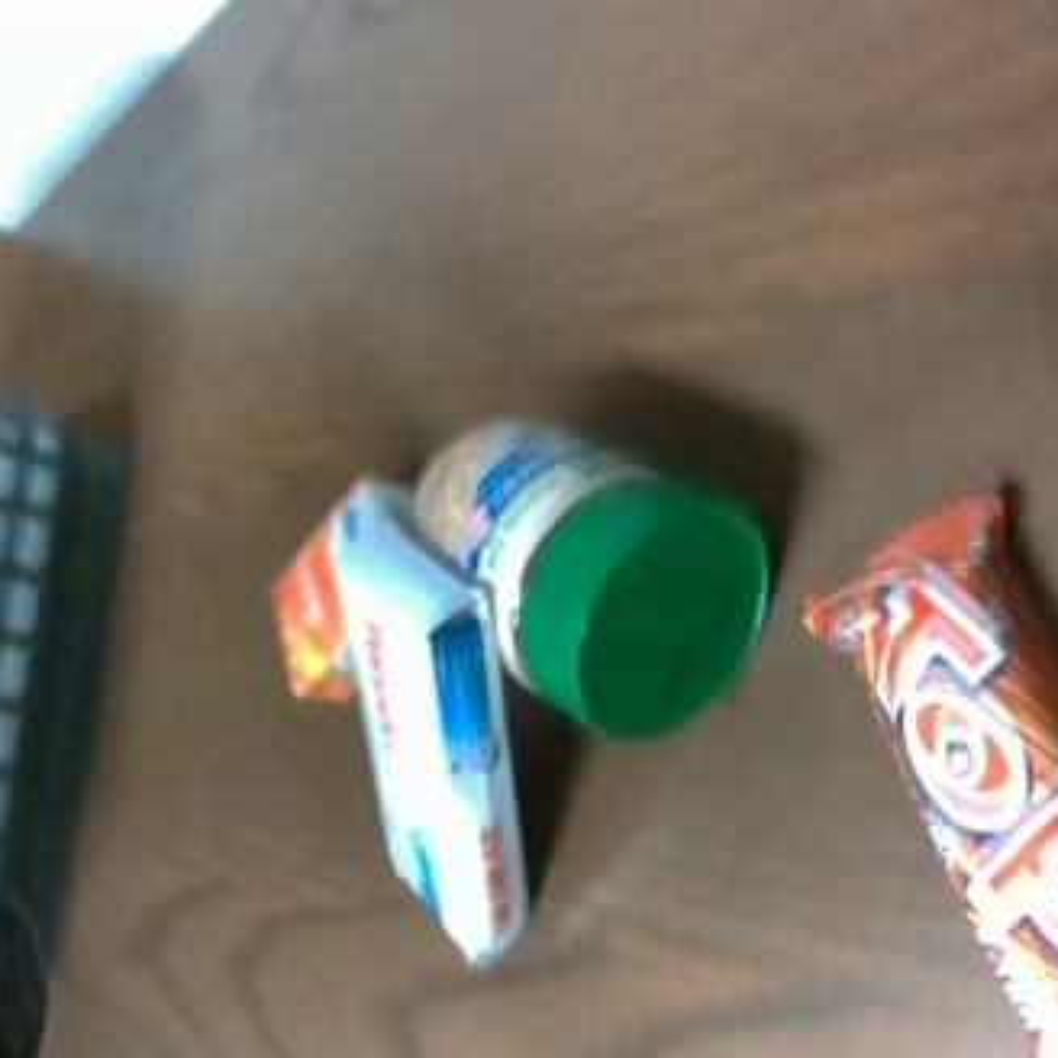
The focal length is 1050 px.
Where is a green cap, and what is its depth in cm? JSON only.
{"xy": [643, 598], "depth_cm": 25.1}
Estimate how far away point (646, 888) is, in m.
0.29
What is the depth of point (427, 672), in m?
0.26
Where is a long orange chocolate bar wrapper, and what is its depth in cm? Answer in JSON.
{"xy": [1017, 775], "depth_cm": 20.5}
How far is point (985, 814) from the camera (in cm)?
20.8
